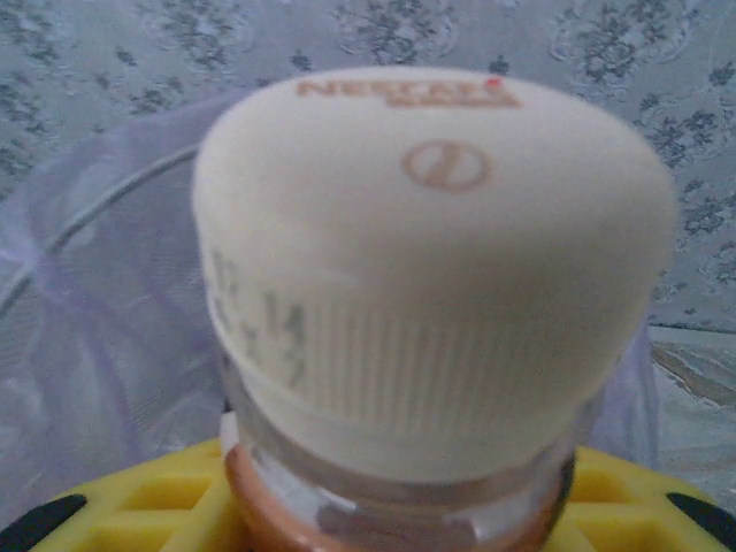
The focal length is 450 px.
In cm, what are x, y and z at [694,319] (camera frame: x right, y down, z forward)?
(32.9, 4.3, 45.1)

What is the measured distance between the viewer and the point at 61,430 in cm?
18.4

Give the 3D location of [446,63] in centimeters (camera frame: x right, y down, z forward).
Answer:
(4.4, -12.1, 25.5)

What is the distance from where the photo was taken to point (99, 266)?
21.4 centimetres

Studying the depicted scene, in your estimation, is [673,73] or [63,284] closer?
[63,284]

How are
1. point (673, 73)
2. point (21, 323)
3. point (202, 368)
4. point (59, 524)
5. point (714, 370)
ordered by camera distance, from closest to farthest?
1. point (59, 524)
2. point (21, 323)
3. point (673, 73)
4. point (202, 368)
5. point (714, 370)

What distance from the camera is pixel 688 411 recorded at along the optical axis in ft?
1.345

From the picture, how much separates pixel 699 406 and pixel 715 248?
0.155 metres

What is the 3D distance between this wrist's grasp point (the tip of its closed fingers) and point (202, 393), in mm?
222

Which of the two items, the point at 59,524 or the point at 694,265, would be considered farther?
the point at 694,265

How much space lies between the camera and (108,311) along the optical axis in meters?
0.223

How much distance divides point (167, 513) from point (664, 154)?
1.090 feet

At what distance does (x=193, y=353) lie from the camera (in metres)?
0.306

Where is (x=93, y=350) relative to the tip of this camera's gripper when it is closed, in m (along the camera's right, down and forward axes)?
(-0.133, 0.000, 0.120)

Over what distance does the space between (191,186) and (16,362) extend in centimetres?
11.2

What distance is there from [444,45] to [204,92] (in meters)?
0.161

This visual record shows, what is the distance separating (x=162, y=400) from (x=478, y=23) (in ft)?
0.914

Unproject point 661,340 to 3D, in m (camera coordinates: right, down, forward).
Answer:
(0.296, 0.065, 0.450)

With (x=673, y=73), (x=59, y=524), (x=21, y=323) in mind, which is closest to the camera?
(x=59, y=524)

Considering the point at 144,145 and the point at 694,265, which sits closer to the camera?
the point at 144,145

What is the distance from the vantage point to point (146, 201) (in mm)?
224

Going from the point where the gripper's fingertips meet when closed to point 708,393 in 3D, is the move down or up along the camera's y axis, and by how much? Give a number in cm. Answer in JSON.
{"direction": "down", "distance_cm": 7.5}

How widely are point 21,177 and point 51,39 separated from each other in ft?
0.624

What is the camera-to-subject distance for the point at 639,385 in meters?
0.155

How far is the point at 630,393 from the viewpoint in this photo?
15.3 cm

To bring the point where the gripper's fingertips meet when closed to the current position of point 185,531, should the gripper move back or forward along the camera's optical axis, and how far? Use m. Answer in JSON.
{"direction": "back", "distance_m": 0.038}

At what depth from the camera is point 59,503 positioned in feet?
0.204
